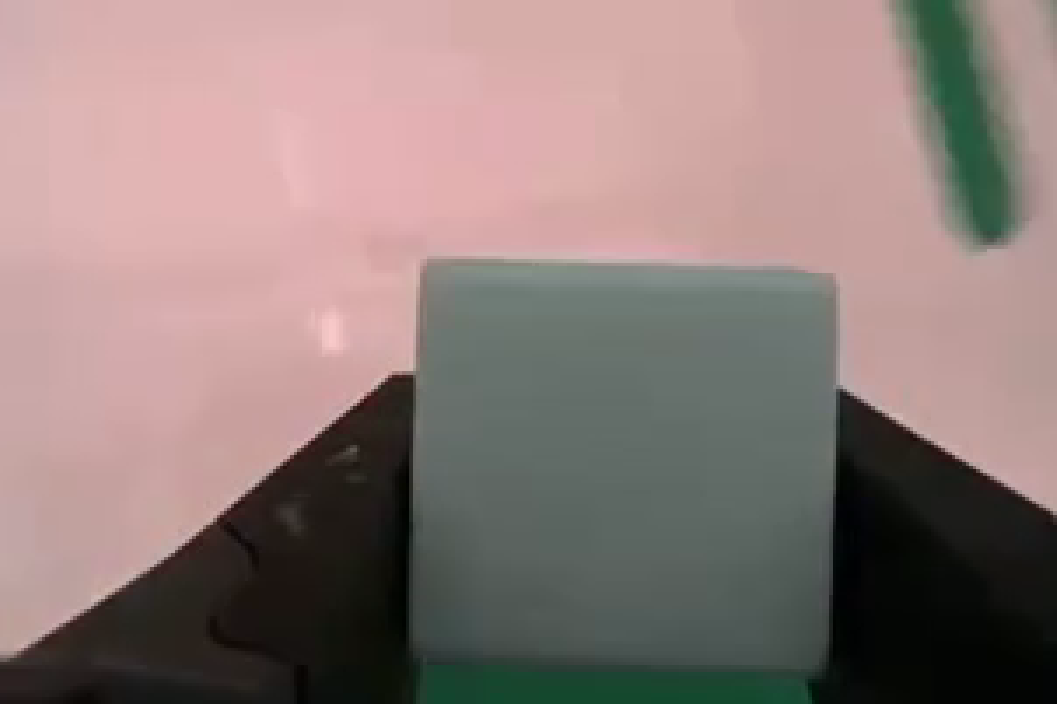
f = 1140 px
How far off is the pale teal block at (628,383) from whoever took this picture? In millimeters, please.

The estimated depth of the pale teal block at (628,383) from the camera is 86 millimeters.

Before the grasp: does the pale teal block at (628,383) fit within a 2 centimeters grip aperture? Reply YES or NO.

NO.

